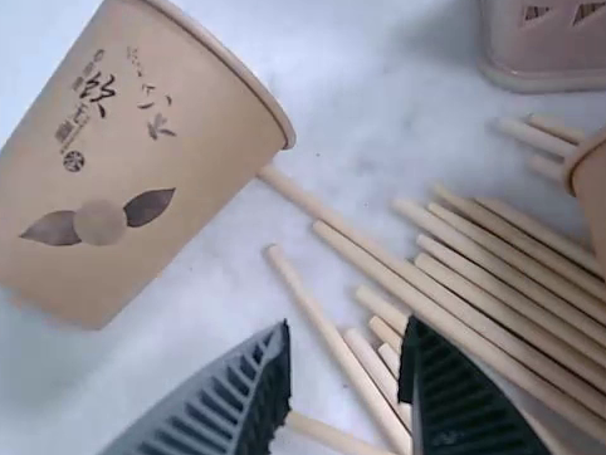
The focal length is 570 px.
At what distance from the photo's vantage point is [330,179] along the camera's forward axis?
0.18m

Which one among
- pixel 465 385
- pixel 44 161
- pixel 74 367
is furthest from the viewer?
pixel 74 367

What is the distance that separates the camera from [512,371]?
0.15 m

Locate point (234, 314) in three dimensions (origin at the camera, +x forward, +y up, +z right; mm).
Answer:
(169, -26, -20)

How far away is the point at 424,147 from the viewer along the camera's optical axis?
18.1cm

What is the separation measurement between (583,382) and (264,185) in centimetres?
10.6

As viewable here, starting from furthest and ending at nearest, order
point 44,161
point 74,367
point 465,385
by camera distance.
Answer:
point 74,367, point 44,161, point 465,385

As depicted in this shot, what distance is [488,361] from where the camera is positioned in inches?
5.99

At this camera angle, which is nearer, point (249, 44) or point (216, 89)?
point (216, 89)

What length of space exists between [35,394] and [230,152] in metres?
0.09

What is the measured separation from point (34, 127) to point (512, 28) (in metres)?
0.13

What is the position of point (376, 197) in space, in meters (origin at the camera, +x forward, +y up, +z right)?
(0.177, 0.009, 0.023)

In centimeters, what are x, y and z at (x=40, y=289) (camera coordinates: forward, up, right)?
(13.7, -1.5, -6.2)

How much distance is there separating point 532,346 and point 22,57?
8.04 inches

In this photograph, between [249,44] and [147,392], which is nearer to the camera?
[147,392]

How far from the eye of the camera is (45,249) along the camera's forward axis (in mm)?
136

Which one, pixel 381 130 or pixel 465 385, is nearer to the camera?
pixel 465 385

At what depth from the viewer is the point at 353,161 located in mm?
182

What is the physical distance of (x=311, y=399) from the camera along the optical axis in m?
0.16

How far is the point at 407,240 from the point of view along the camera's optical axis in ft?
0.56

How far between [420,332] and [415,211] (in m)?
0.06

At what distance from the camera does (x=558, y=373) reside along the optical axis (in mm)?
148
